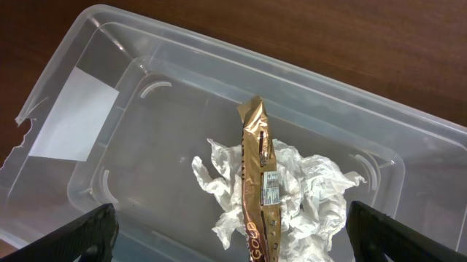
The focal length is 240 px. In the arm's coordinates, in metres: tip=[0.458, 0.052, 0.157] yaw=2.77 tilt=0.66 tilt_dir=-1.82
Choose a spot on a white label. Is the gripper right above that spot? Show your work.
White label: pixel (271, 199)
Going straight down, the gripper lands at: (244, 196)
Error right in the image ≈ 0.024 m
Error up in the image ≈ -0.002 m
Image right, in the arm's axes = (cos(yaw), sin(yaw)) = (cos(2.77), sin(2.77)) = (-0.932, 0.363)
Image up, in the arm's axes = (-sin(yaw), cos(yaw)) = (-0.363, -0.932)
Move = error right × image right + error up × image up = 0.024 × (-0.932, 0.363) + (-0.002) × (-0.363, -0.932) = (-0.022, 0.011) m
Goal = tip + move = (0.458, 0.052) + (-0.022, 0.011) = (0.436, 0.063) m
Length of the move = √((-0.022)² + 0.011²) = 0.025 m
Lined up (within 0.02 m)? 0.025 ≥ 0.02, so no
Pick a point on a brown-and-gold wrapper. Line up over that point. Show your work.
Brown-and-gold wrapper: pixel (260, 179)
Going straight down, the gripper lands at: (244, 196)
Error right in the image ≈ 0.014 m
Error up in the image ≈ 0.015 m
Image right, in the arm's axes = (cos(yaw), sin(yaw)) = (cos(2.77), sin(2.77)) = (-0.932, 0.363)
Image up, in the arm's axes = (-sin(yaw), cos(yaw)) = (-0.363, -0.932)
Move = error right × image right + error up × image up = 0.014 × (-0.932, 0.363) + 0.015 × (-0.363, -0.932) = (-0.018, -0.009) m
Goal = tip + move = (0.458, 0.052) + (-0.018, -0.009) = (0.440, 0.043) m
Length of the move = √((-0.018)² + (-0.009)²) = 0.02012 m
Lined up to begin with (within 0.02 m)? 0.02012 ≥ 0.02, so no
